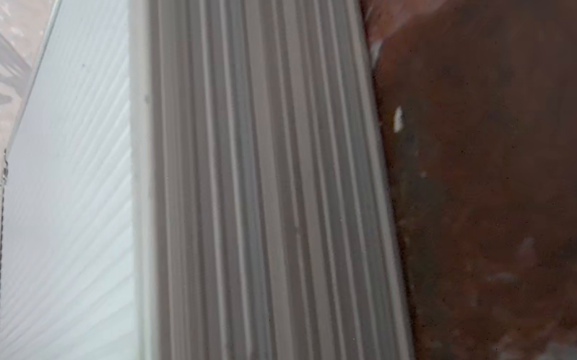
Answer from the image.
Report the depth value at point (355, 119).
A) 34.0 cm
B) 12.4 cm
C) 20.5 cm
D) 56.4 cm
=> B)
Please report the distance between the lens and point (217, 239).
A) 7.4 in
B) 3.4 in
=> B)
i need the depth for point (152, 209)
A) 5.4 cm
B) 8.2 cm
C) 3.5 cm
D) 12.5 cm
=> B)
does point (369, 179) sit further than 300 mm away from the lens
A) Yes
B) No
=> B)
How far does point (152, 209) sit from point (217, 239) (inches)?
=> 0.5 in.
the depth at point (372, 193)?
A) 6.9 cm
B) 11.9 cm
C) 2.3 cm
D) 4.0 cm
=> B)
